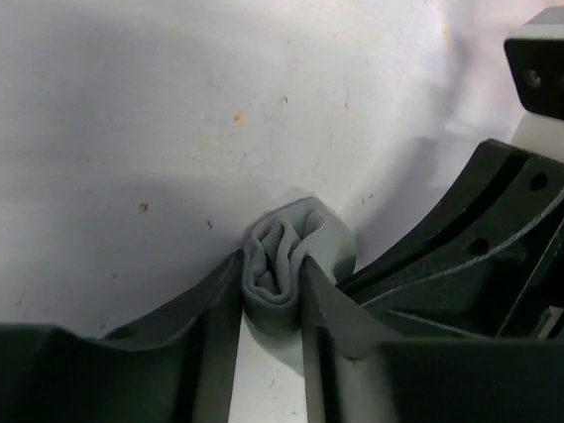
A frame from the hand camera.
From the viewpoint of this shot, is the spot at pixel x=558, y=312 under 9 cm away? no
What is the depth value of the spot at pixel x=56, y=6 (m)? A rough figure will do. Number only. 0.09
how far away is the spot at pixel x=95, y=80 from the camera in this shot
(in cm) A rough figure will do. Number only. 10
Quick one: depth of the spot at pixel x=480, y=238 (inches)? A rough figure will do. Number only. 6
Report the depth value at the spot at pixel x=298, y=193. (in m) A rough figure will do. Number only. 0.17
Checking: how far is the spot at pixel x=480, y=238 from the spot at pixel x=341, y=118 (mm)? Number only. 76
